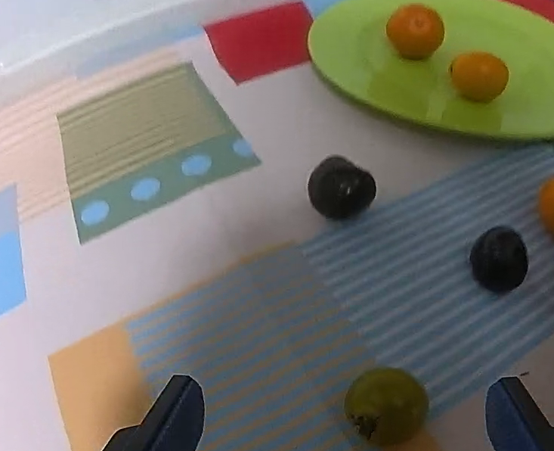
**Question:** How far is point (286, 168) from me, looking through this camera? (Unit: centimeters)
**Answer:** about 24.6 centimeters

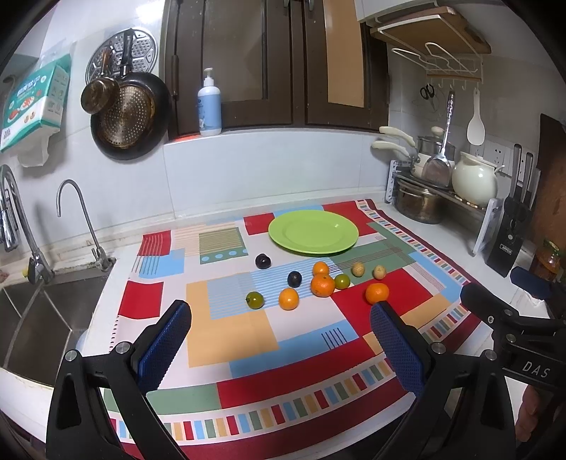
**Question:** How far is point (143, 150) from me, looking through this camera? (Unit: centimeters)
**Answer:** about 41.7 centimeters

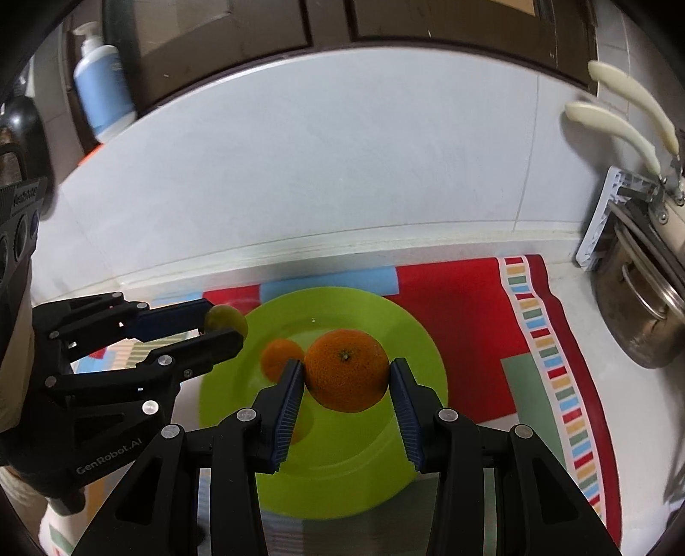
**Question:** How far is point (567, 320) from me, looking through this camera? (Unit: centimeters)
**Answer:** about 22.8 centimeters

